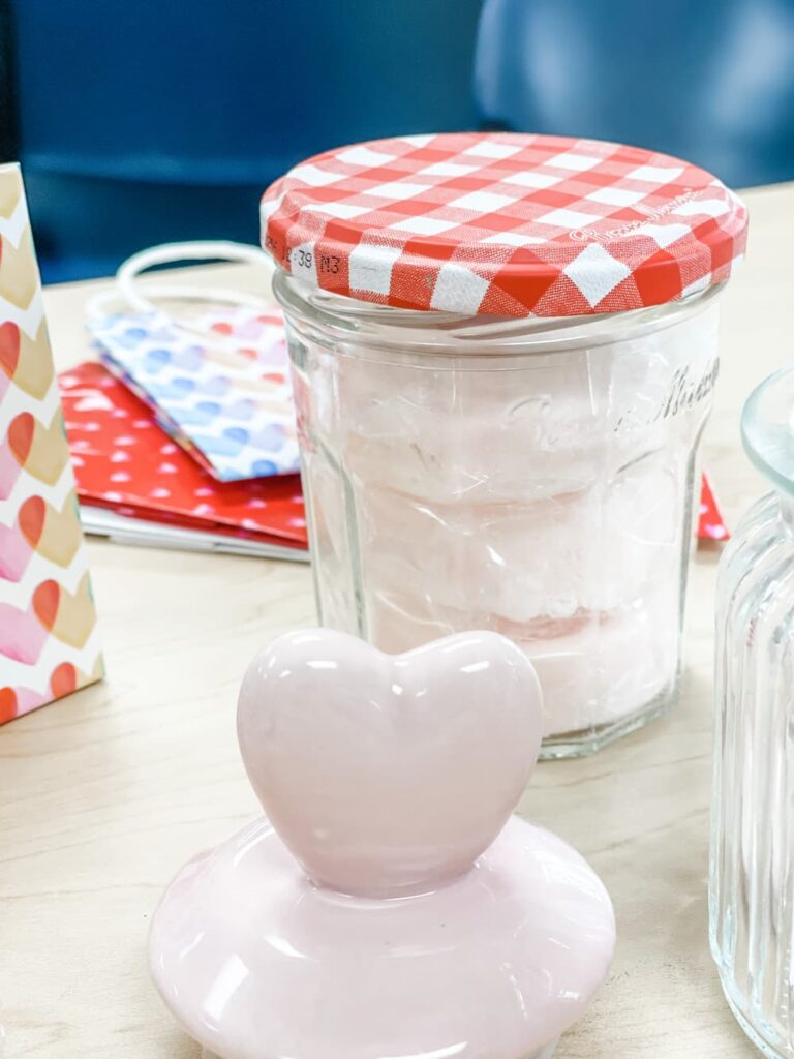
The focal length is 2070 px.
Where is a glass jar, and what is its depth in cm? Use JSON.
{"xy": [508, 399], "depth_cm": 35.4}
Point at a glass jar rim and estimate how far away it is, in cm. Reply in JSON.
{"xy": [474, 326], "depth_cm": 35.2}
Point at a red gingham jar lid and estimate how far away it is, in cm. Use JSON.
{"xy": [502, 225], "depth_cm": 35.7}
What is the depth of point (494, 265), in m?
0.34
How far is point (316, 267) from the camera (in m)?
0.35
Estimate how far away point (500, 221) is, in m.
0.36
